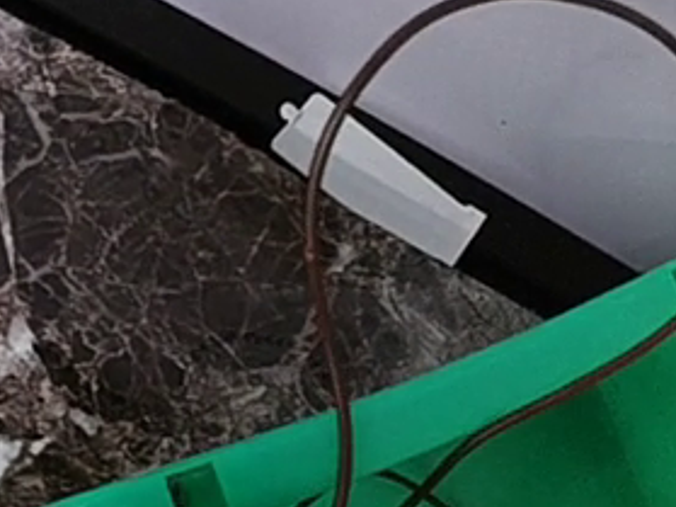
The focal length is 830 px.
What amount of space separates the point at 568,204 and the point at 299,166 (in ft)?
0.257

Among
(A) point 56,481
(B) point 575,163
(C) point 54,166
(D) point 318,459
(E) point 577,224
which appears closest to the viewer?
(D) point 318,459

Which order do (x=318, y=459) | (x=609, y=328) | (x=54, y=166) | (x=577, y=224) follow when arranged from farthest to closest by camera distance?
(x=577, y=224) → (x=54, y=166) → (x=609, y=328) → (x=318, y=459)

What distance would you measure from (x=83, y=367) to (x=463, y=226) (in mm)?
112

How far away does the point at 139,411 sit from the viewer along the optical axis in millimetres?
183

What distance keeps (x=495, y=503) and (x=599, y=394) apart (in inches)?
1.64

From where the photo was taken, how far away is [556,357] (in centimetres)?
13.6

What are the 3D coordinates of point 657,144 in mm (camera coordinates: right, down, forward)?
(80, -25, 197)

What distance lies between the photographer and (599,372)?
14.0cm

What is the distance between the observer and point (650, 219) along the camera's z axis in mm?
224

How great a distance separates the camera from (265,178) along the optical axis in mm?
207

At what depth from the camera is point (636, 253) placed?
241 millimetres

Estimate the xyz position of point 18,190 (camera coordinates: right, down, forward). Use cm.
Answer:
(-7.7, -1.4, 18.9)

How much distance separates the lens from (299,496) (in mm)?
117

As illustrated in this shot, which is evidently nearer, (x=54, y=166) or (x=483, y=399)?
(x=483, y=399)

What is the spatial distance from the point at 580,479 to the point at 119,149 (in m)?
0.144

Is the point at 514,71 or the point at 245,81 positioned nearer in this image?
the point at 514,71

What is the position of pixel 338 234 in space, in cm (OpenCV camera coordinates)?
(0.0, -0.5, 20.8)

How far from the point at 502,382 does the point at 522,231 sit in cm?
11.5

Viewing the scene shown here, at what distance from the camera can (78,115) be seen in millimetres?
199

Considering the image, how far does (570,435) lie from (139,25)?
0.532 feet

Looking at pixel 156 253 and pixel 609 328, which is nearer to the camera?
pixel 609 328

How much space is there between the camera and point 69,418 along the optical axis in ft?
0.584
